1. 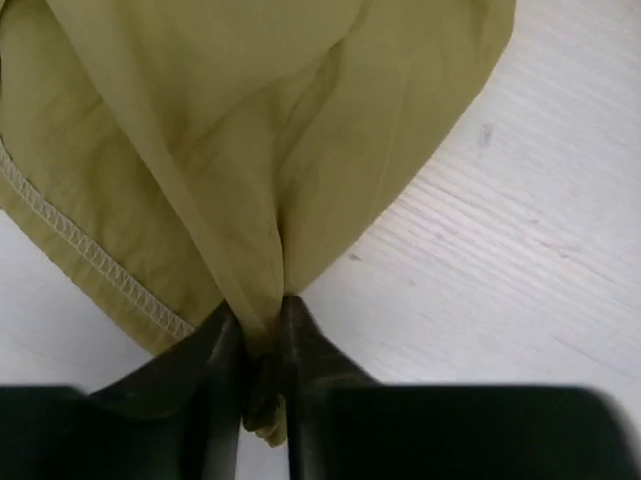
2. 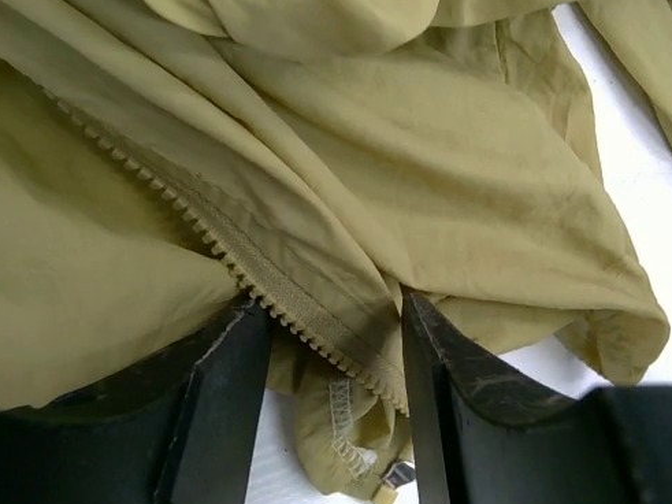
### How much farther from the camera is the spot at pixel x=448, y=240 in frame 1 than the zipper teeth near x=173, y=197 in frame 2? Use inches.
1.2 inches

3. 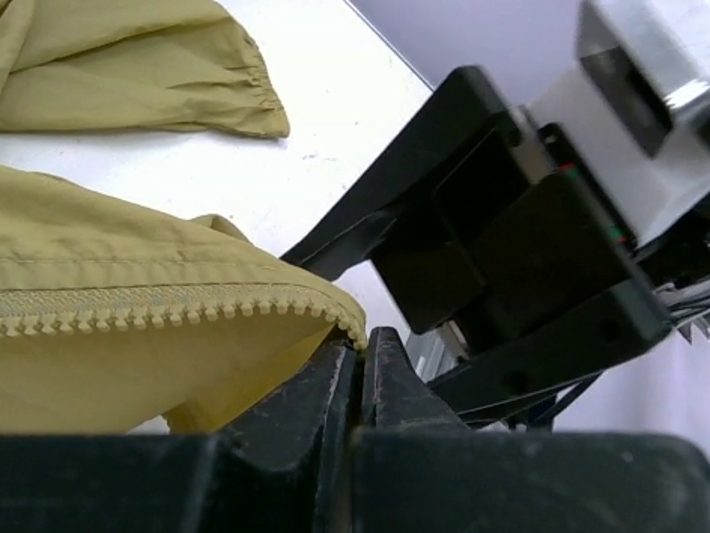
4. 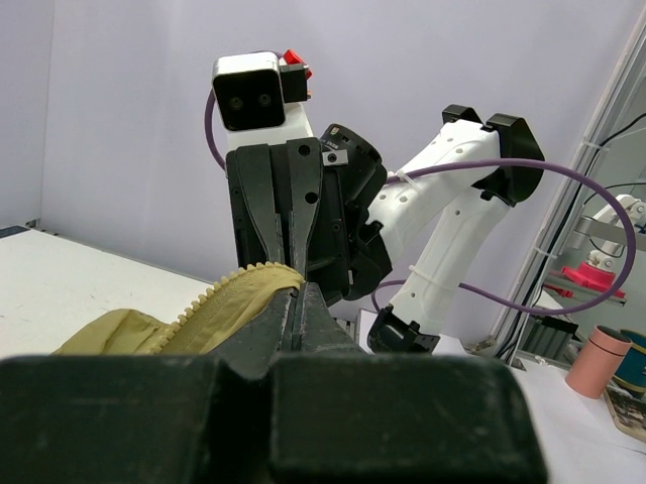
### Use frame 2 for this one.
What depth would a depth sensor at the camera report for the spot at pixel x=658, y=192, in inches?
11.2 inches

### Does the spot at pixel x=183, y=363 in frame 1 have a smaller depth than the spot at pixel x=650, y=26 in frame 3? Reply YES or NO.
YES

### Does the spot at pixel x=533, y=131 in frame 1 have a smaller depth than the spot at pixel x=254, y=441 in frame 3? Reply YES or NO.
NO

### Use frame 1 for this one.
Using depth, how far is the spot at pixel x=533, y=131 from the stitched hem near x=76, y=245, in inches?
5.3 inches

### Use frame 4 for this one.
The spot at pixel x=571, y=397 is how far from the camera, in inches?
30.2 inches

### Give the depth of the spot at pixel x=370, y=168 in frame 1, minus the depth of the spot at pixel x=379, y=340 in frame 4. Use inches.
-15.7 inches

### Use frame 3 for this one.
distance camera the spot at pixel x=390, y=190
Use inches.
7.7 inches

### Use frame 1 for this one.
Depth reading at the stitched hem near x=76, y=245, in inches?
5.5 inches

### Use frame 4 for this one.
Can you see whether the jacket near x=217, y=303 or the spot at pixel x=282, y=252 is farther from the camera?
The spot at pixel x=282, y=252

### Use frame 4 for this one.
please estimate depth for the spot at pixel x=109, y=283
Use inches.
27.5 inches

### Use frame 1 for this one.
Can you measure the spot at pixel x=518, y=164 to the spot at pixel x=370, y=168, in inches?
1.7 inches

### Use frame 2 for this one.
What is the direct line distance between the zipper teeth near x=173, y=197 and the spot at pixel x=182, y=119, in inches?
0.8 inches

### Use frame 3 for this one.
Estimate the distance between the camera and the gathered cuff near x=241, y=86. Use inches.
17.6 inches

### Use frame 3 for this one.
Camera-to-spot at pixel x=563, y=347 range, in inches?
6.6 inches

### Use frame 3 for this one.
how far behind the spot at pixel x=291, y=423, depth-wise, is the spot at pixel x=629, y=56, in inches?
2.0 inches

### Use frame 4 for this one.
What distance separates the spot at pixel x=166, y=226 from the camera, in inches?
33.5 inches

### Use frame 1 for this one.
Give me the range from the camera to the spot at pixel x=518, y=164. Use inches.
5.8 inches

